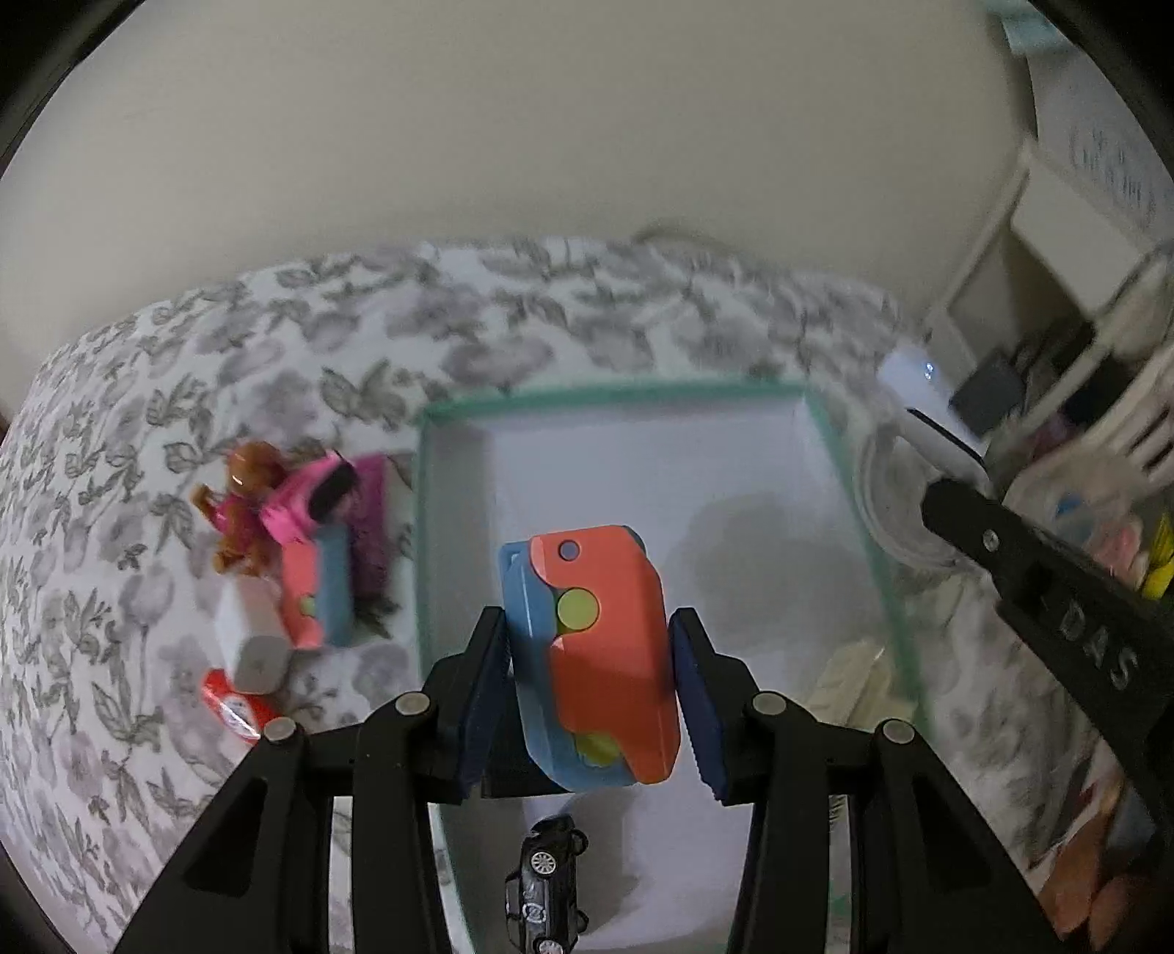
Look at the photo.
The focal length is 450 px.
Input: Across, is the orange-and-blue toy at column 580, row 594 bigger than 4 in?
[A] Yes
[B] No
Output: [B]
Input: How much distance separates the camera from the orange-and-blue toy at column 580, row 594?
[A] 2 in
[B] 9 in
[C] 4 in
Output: [C]
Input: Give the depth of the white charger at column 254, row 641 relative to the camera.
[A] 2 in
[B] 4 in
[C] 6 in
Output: [C]
